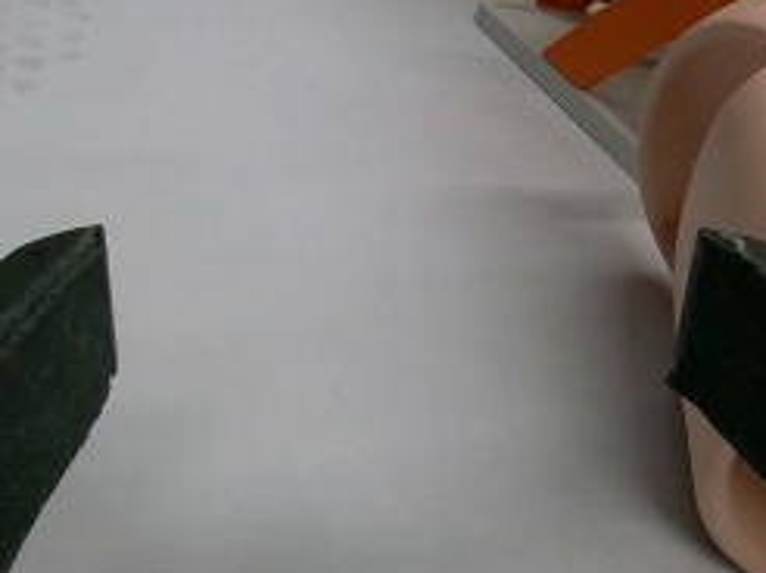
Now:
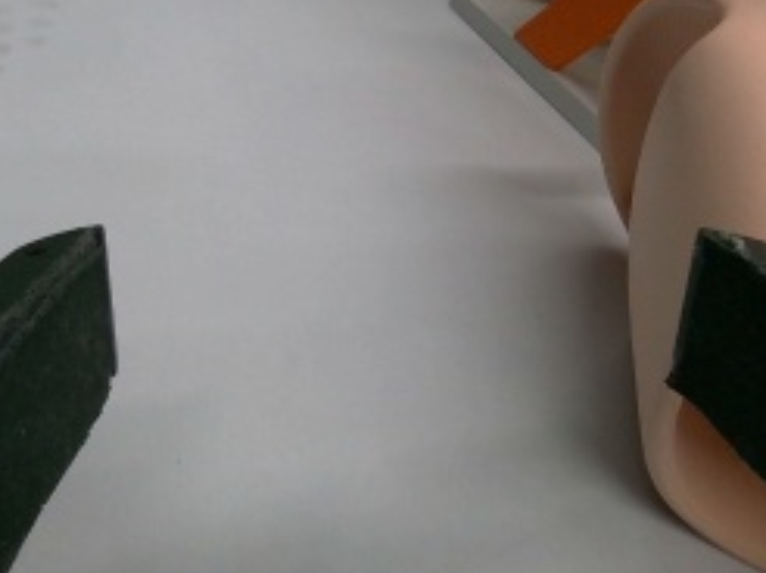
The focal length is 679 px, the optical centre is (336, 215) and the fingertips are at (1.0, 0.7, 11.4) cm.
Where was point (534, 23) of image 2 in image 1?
[562, 42]
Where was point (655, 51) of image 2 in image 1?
[703, 81]
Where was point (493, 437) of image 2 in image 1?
[520, 461]
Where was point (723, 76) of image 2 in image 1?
out of view
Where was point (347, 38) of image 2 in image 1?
[374, 55]
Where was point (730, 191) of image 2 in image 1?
out of view
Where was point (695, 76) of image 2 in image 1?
[749, 110]
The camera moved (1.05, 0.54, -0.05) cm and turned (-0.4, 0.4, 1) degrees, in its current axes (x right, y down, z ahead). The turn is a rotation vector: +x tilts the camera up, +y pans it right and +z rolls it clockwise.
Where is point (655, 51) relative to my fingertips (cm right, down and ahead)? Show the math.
Match in image 1: (703, 81)
Lens distortion: small
Without the rotation = (703, 81) rotated by (0.4, -0.4, -1) degrees = (695, 70)
Shift in x = 695 - 655 = 40 px
Pixels from centre = 695 - 336 = 359 px
Depth = (focal length * move right - pixels from centre * move ahead) / shift = (679 * 1.05 - 359 * (-0.05)) / 40 = (712.95 - (-17.95)) / 40 = 730.9 / 40 = 18.3 cm
Right of the camera = (x - centre x) * depth / focal length = (655 - 336) * 18.3 / 679 = 8.6 cm
Down from the camera = (y - centre y) * depth / focal length = (51 - 215) * 18.3 / 679 = -4.4 cm
From the fingertips = (right, down, depth) - fingertips = (8.6, -4.4, 18.3) - (1.0, 0.7, 11.4) = (7.6, -5.1, 6.9) cm
Between the fingers? no
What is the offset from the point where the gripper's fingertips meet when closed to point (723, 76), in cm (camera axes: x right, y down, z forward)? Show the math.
Match in image 1: out of view, so can't triangulate
Estimated depth ≈ 15.5 cm
Right of the camera = (x - centre x) * depth / focal length = (723 - 336) * 15.5 / 679 = 8.8 cm
Down from the camera = (y - centre y) * depth / focal length = (76 - 215) * 15.5 / 679 = -3.2 cm
From the fingertips = (right, down, depth) - fingertips = (8.8, -3.2, 15.5) - (1.0, 0.7, 11.4) = (7.8, -3.9, 4.1) cm
Between the fingers? no
